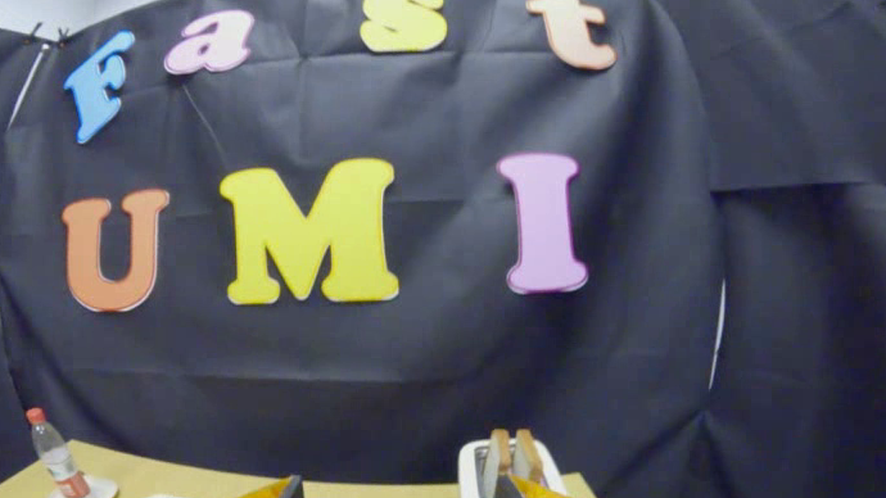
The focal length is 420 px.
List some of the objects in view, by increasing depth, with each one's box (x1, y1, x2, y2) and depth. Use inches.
bread slice: [512, 429, 547, 485], 16.4 in
orange letter: [62, 189, 169, 312], 28.0 in
yellow letter: [220, 158, 399, 305], 29.4 in

